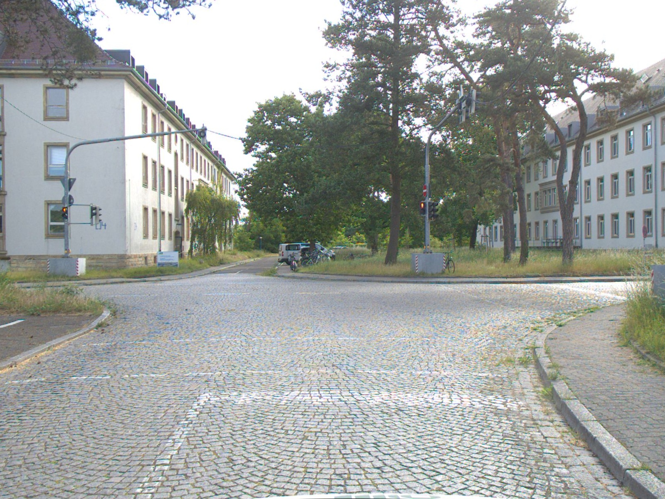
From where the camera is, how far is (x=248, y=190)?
169 feet

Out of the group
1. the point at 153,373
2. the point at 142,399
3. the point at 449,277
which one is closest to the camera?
the point at 142,399

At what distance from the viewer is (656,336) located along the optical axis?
8.77 metres

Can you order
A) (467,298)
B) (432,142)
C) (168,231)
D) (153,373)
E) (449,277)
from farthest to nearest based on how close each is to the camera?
(168,231), (432,142), (449,277), (467,298), (153,373)

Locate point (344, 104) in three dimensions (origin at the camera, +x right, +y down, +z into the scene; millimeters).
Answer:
(663, -7444, 36288)

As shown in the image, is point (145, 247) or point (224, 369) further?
point (145, 247)

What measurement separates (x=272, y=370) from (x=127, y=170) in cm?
3716

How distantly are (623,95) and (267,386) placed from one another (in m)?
26.5

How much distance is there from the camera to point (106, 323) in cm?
1357

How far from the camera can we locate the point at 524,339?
11.3 metres

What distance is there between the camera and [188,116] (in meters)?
67.8

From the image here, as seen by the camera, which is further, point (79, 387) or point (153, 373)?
point (153, 373)

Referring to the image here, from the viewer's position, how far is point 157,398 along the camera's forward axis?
6980mm

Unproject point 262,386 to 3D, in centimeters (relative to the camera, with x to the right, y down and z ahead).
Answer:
(-77, 144, 744)

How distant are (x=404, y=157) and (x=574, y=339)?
1015 inches

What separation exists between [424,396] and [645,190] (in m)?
55.5

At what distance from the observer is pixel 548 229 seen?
258ft

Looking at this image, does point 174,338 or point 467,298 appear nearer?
point 174,338

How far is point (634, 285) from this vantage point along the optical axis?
11.1 meters

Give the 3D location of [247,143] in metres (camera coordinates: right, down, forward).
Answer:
(-6.50, -7.77, 51.80)

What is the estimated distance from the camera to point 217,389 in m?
7.32

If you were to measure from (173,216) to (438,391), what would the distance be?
53.0m

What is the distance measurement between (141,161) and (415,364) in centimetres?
4101
